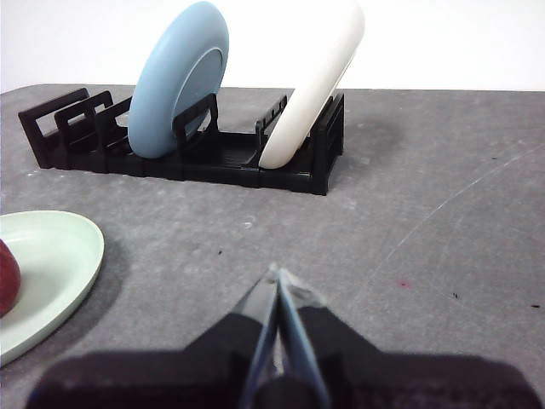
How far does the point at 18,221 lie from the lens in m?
0.373

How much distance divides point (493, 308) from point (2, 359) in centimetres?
32.9

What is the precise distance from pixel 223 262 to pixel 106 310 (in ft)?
0.321

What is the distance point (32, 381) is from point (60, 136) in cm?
35.3

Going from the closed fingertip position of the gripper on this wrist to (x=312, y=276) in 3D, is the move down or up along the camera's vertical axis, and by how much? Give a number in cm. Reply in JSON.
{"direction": "down", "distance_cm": 3.4}

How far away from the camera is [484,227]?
35.0 cm

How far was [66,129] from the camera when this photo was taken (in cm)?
51.3

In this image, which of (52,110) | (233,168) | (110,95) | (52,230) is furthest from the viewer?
(110,95)

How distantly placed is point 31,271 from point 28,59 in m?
0.794

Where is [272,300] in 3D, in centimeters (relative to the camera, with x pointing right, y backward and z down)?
(-0.2, -10.7, 2.7)

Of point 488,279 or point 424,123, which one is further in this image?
point 424,123

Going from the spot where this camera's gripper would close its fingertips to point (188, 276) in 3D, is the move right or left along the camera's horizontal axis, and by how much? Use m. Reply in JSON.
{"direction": "left", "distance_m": 0.076}

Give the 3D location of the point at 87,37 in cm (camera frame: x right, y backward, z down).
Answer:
(-42.2, -84.8, -36.4)

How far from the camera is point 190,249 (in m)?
0.353

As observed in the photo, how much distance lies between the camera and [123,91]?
838 millimetres

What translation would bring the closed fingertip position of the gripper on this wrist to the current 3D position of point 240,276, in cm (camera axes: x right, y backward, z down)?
(-3.2, -18.5, 3.5)

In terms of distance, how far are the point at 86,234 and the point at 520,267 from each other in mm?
372

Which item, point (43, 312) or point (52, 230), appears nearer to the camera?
point (43, 312)

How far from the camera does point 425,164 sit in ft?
1.522

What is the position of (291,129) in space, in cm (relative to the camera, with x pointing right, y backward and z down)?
(1.2, -37.6, -7.2)

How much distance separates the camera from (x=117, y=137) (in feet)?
1.737

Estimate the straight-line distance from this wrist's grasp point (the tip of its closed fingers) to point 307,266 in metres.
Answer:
0.194

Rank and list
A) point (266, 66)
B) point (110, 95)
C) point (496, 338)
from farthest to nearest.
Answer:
point (266, 66)
point (110, 95)
point (496, 338)

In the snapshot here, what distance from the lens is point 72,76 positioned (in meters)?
0.906

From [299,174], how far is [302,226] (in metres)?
0.075

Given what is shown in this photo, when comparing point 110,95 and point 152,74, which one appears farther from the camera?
point 110,95

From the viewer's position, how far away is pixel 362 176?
44.8cm
